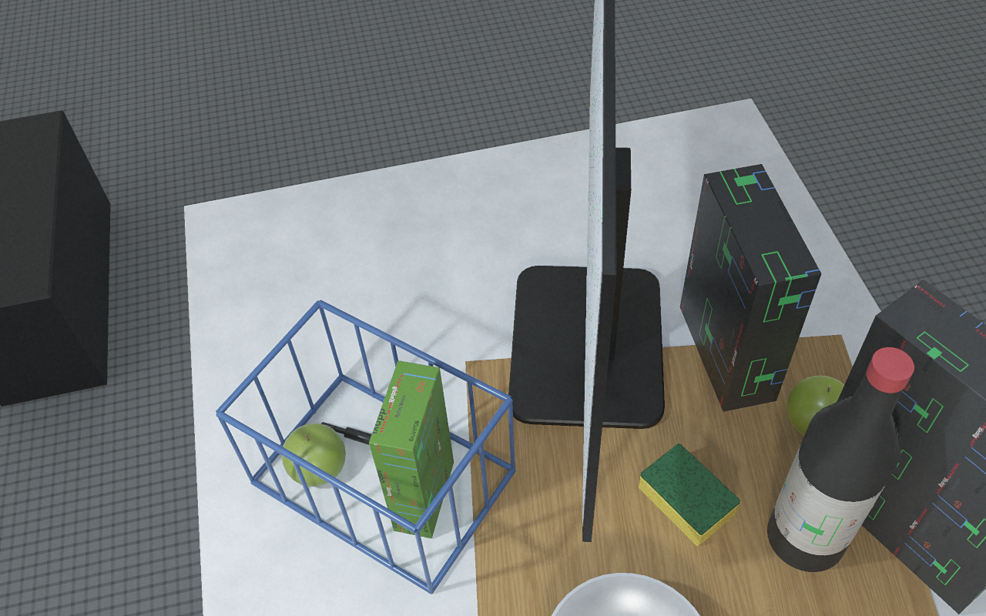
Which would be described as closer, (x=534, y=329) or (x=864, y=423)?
(x=864, y=423)

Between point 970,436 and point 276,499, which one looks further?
point 276,499

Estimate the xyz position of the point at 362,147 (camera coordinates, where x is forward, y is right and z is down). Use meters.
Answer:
(2.312, -0.312, -0.383)

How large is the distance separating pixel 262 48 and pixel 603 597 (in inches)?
80.32

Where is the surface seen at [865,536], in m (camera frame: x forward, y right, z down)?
(0.956, 0.368, 0.226)

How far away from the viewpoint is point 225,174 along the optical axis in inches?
89.54

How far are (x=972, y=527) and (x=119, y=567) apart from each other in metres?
1.389

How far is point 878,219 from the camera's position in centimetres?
210.4

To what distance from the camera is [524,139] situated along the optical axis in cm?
230.5

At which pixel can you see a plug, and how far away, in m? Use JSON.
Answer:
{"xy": [351, 433], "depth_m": 1.038}

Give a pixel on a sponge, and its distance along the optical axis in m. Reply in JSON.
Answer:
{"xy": [689, 493], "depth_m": 0.956}

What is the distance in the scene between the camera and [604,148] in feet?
2.016

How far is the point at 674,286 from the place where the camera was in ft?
3.803

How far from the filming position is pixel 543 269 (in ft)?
3.838

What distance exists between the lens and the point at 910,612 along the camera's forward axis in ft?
2.979

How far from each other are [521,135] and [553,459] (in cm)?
141.2

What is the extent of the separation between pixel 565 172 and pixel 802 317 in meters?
0.447

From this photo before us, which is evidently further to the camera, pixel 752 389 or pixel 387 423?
pixel 752 389

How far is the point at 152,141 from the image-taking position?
2.356 metres
